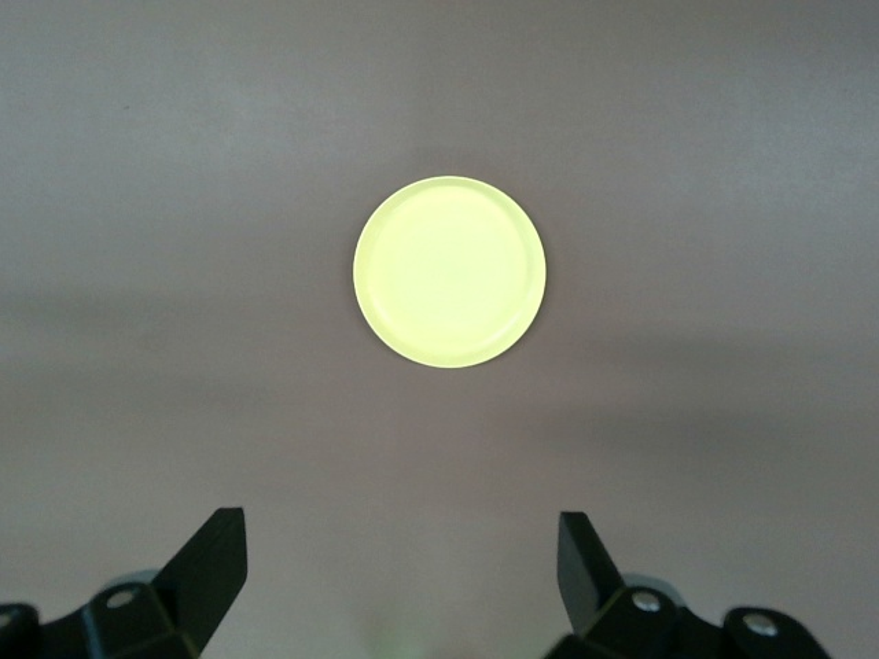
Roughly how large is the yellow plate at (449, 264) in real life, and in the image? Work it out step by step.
Real size ≈ 18.7 cm
Opposite edges: (381, 204), (517, 340)
Apparent size = √((517 - 381)² + (340 - 204)²) = 192 px
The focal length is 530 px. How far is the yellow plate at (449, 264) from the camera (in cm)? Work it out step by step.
Depth = focal length · real size / apparent size = 530 · 18.7 / 192 = 51.6 cm
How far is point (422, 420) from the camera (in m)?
0.564
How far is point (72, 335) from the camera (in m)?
0.563
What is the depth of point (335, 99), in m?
0.500
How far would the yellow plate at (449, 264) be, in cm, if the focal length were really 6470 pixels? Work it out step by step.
Depth = focal length · real size / apparent size = 6470 · 18.7 / 192 = 630.2 cm
